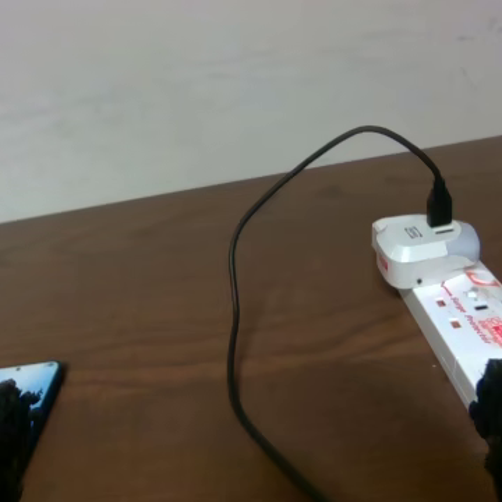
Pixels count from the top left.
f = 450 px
**How far apart are the fingertips and the phone at <36, 377>? Give it in metres.**
Straight-line range from the fingertips to the phone at <36, 377>: 0.299 metres.

